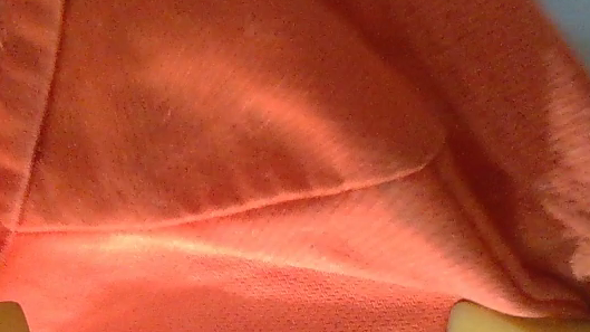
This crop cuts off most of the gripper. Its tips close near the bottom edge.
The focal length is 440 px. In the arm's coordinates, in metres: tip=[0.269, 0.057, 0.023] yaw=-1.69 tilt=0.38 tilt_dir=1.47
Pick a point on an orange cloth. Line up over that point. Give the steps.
Orange cloth: at (234, 130)
Spot straight below the gripper: (264, 283)
Gap right in the picture ~ -0.005 m
Gap up in the picture ~ 0.041 m
Picture right, in the arm's axes = (cos(yaw), sin(yaw)) = (cos(-1.69), sin(-1.69)) = (-0.119, -0.993)
Picture up, in the arm's axes = (-sin(yaw), cos(yaw)) = (0.993, -0.119)
Move = gap right * picture right + gap up * picture up = -0.005 * (-0.119, -0.993) + 0.041 * (0.993, -0.119) = (0.041, 0.000) m
Goal = tip + move = (0.269, 0.057) + (0.041, 0.000) = (0.310, 0.057) m
Distance to move = sqrt(0.041**2 + 0.000**2) = 0.041 m
Lined up before the move (within 0.02 m)? 0.041 >= 0.02, so no
